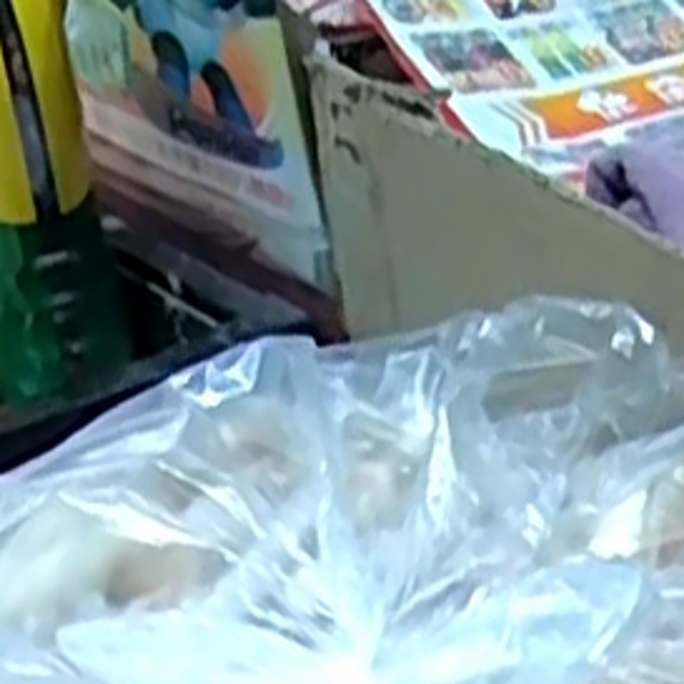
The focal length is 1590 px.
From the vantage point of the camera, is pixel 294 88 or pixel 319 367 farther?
pixel 294 88

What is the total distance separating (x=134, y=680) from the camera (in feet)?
1.310

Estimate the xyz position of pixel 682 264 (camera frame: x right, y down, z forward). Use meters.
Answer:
(0.097, -0.022, 0.448)

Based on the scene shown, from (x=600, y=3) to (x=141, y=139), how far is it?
22.5 centimetres

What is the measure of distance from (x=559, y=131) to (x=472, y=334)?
0.408 feet

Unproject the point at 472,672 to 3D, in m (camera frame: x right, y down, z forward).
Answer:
(0.032, 0.080, 0.383)

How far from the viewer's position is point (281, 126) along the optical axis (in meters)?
0.642

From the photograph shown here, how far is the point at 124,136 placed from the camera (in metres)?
0.754

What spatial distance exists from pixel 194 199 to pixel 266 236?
0.056 m

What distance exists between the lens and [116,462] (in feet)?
1.484

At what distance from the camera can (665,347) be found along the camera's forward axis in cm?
45.5

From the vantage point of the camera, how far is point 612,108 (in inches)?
23.33

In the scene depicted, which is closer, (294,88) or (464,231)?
(464,231)

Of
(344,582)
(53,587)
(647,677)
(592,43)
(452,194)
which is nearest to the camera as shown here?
(647,677)

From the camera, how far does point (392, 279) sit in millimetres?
589

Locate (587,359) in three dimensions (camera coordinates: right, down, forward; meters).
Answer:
(0.072, 0.005, 0.460)

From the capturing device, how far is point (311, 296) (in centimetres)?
66.9

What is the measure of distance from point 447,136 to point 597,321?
97 mm

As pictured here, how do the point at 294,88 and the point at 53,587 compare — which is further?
the point at 294,88

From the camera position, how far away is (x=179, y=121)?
707 millimetres

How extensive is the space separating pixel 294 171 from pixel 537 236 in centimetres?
16.7

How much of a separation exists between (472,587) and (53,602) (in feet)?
0.419

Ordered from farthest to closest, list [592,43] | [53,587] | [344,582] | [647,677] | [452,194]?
[592,43] > [452,194] > [53,587] > [344,582] > [647,677]
